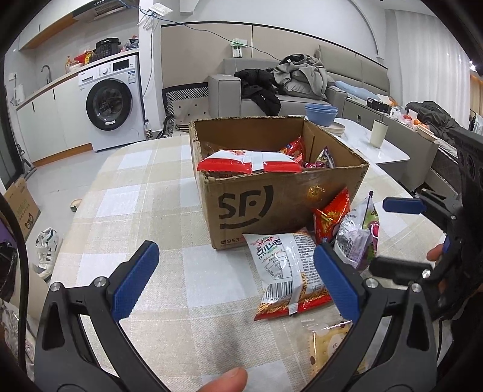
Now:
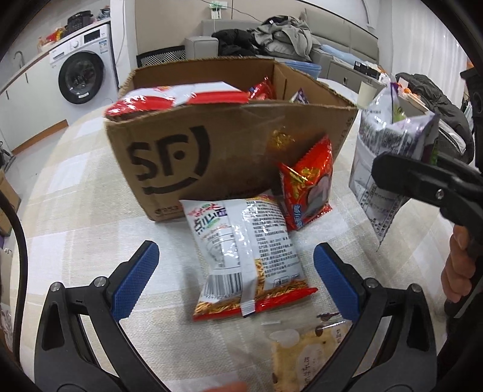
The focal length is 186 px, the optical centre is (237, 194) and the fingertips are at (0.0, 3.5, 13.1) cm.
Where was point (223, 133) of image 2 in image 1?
[281, 190]
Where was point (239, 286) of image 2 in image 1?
[290, 290]
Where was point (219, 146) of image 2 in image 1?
[277, 198]
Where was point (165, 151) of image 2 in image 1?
[244, 200]
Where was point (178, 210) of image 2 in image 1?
[239, 241]
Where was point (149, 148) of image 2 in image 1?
[234, 198]
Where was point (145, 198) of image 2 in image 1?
[218, 231]
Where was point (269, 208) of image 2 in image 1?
[307, 239]
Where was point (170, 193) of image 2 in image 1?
[237, 228]
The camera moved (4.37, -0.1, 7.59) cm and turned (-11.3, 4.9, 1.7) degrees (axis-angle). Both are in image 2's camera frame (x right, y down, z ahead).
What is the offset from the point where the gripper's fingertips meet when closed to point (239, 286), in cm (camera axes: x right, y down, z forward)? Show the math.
Same point in image 1: (290, 290)
Lens distortion: too large to triangulate
Estimated depth: about 12.9 cm
Right of the camera: about 0.1 cm
Down from the camera: about 7.0 cm
Offset = (right, down, depth) - fingertips = (0.1, 7.0, 12.9) - (0.0, 3.5, 13.1) = (0.1, 3.5, -0.2) cm
Between the fingers? no
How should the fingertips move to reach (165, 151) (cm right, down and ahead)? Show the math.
Same point in image 1: (244, 200)
Lens distortion: too large to triangulate
Estimated depth: about 12.6 cm
Right of the camera: about -5.2 cm
Down from the camera: about -3.1 cm
Offset = (right, down, depth) - fingertips = (-5.2, -3.1, 12.6) - (0.0, 3.5, 13.1) = (-5.2, -6.6, -0.5) cm
Between the fingers? no
